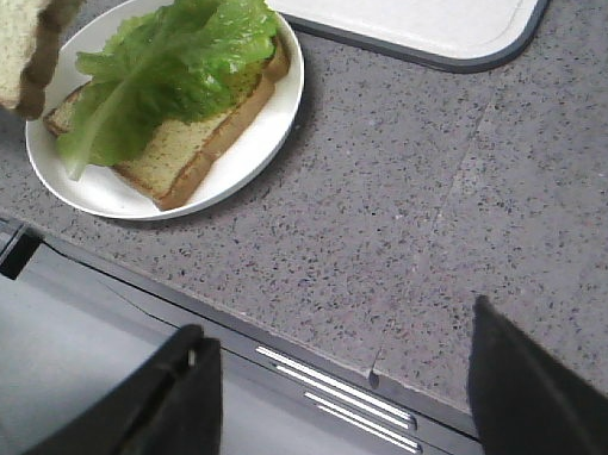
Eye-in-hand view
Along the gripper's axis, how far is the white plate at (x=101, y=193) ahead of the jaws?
approx. 24.7 cm

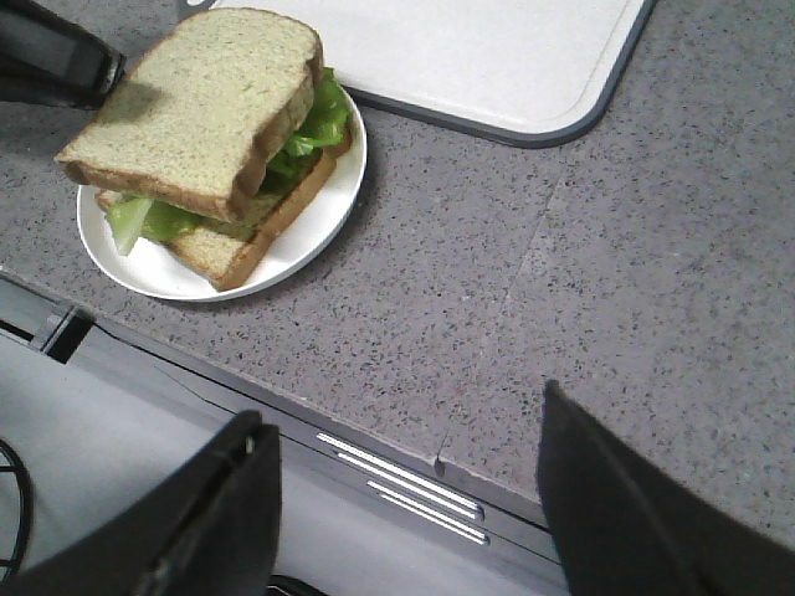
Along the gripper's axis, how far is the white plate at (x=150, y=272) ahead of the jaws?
approx. 24.8 cm

